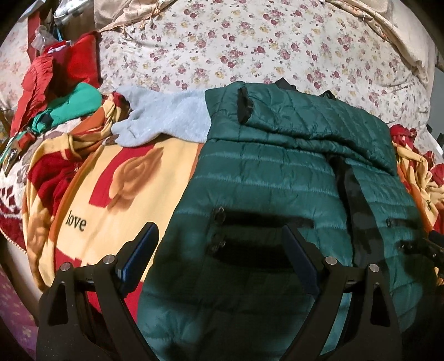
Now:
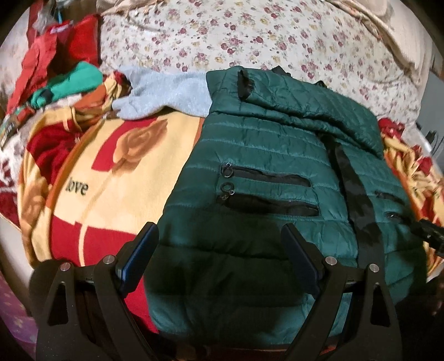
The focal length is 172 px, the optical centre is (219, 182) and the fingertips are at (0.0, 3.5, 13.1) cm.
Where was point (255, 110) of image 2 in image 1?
[255, 135]
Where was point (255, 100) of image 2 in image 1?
[256, 124]
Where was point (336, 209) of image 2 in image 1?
[340, 252]
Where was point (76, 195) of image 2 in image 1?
[75, 230]
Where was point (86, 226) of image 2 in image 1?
[85, 263]
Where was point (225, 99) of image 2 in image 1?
[224, 123]
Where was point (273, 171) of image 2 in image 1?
[272, 212]
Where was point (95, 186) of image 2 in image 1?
[92, 223]
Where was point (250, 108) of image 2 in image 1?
[251, 133]
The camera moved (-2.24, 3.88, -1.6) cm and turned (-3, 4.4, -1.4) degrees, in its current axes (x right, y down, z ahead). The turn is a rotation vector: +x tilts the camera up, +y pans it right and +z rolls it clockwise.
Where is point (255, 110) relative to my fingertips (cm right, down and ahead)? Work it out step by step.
Same point in image 1: (255, 135)
Lens distortion: too large to triangulate
Depth by eye: about 28.1 cm
Right of the camera: about 6.3 cm
Down from the camera: about -12.7 cm
Offset = (right, down, depth) - fingertips = (6.3, -12.7, 28.1) - (0.0, 3.5, 13.1) = (6.3, -16.2, 15.0) cm
If I closed now, would that point be between the fingertips? no
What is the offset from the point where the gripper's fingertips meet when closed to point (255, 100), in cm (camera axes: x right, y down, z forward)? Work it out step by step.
Same point in image 1: (256, 124)
Lens distortion: too large to triangulate
Depth by eye: about 27.3 cm
Right of the camera: about 6.4 cm
Down from the camera: about -14.3 cm
Offset = (right, down, depth) - fingertips = (6.4, -14.3, 27.3) - (0.0, 3.5, 13.1) = (6.4, -17.8, 14.2) cm
If I closed now, would that point be between the fingertips? no
